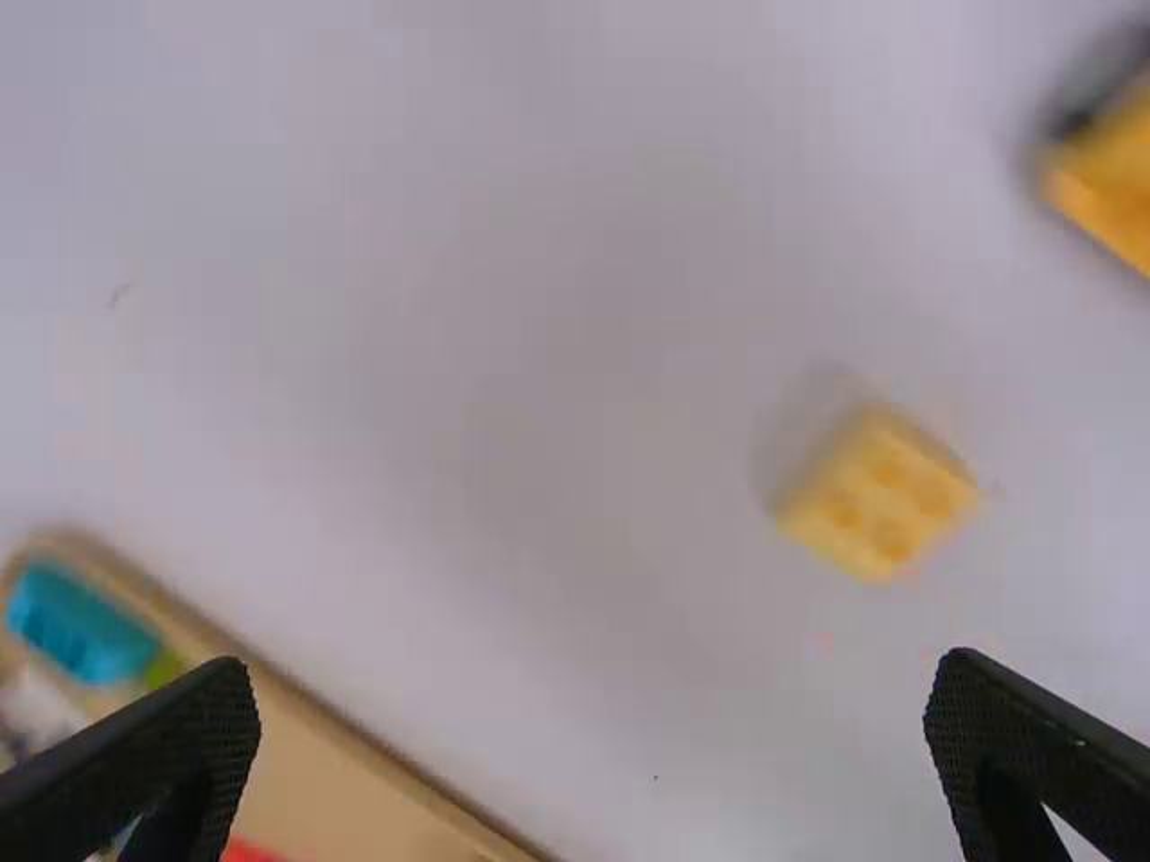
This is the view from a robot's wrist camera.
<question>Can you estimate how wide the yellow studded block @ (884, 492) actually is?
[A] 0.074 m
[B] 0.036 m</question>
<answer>[B]</answer>
